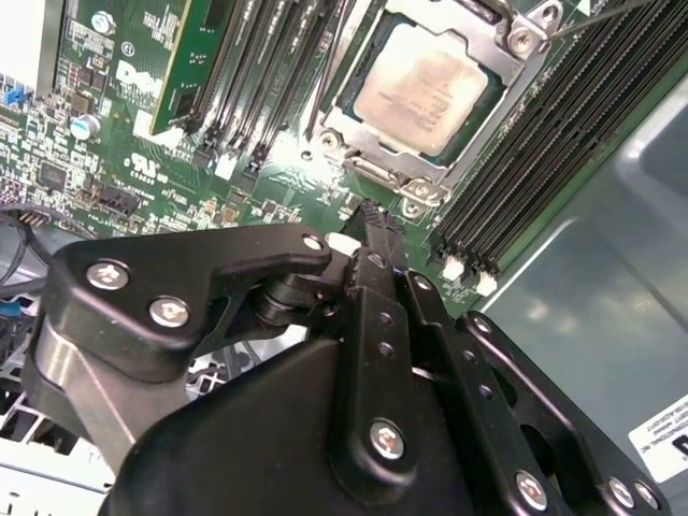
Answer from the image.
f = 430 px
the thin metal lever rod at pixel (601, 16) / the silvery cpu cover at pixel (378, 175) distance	10.2 centimetres
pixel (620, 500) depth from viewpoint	7.6 centimetres
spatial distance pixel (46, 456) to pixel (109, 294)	18.7 centimetres
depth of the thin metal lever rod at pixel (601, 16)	15.7 centimetres
